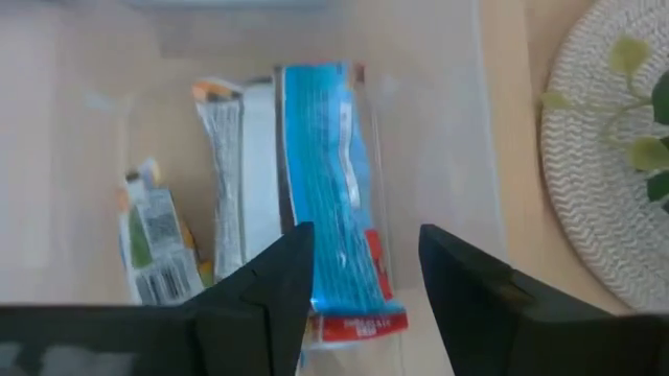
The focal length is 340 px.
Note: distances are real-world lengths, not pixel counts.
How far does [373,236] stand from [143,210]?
0.090m

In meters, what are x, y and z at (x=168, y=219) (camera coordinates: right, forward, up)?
(-0.062, 0.127, -0.012)

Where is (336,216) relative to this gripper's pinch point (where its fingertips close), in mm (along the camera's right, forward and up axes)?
(-10, 26, 7)

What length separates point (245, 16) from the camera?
163 mm

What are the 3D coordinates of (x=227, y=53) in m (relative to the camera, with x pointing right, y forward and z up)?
(-0.051, 0.160, 0.064)

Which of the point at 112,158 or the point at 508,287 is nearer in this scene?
the point at 508,287

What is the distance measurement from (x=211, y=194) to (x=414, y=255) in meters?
0.097

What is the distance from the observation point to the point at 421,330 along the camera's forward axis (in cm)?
15.6

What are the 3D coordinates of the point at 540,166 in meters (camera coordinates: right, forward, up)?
(0.104, 0.171, 0.011)

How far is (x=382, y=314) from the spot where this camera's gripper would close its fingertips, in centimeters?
3.9

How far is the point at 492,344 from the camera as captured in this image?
0.067 meters

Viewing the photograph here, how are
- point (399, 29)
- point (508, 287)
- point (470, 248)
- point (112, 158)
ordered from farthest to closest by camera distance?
1. point (399, 29)
2. point (112, 158)
3. point (470, 248)
4. point (508, 287)

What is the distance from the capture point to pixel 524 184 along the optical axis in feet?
0.553

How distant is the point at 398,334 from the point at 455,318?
0.080 m

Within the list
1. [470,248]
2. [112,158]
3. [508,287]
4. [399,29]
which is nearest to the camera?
[508,287]

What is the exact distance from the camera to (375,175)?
16.1cm

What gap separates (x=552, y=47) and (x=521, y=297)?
17.0cm

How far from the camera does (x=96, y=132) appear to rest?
151 mm

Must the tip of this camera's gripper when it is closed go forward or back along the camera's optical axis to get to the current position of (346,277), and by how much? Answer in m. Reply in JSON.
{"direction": "forward", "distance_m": 0.024}

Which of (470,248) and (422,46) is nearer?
(470,248)

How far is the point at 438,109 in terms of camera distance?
0.169 metres

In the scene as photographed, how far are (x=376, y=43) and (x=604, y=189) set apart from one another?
0.431 ft

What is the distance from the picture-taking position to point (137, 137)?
0.152 m

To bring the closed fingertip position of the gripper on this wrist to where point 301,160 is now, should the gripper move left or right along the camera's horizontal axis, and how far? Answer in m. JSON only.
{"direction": "left", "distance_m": 0.024}

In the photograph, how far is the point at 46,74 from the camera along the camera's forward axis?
0.151m

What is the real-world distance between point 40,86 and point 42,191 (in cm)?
4.7
